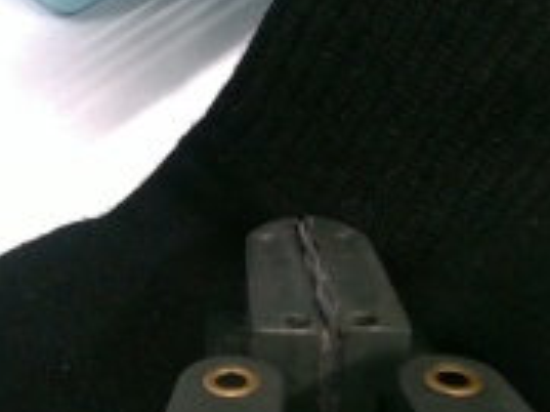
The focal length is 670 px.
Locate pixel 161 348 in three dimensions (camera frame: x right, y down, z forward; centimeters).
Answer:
(-1.6, 2.0, 9.1)

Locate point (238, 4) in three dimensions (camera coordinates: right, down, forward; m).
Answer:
(-0.009, -0.045, 0.153)

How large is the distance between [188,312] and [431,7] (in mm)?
54

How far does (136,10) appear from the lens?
146 millimetres

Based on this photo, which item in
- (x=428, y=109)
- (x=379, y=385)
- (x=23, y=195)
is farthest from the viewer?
(x=23, y=195)

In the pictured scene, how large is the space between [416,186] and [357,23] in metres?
0.02

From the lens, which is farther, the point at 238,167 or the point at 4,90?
the point at 4,90

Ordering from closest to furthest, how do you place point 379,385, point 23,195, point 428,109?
point 379,385 < point 428,109 < point 23,195

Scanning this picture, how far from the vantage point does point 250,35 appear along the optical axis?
0.488ft

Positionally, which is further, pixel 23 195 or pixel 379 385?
pixel 23 195

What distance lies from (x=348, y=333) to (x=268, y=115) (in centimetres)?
4.0

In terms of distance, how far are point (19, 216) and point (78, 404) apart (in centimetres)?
4.4

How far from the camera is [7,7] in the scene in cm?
14.0

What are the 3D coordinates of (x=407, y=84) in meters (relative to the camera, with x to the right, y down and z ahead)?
(0.017, -0.016, 0.091)

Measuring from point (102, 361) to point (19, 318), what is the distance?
0.01m

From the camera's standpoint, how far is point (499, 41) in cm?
9.5

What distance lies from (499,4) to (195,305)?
6.1cm

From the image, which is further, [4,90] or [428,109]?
[4,90]

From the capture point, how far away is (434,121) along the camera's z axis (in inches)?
3.67

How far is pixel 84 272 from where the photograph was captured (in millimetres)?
97

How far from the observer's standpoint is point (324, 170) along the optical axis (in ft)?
0.32

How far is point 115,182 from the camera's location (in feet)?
0.40

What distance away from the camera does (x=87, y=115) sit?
5.11 inches
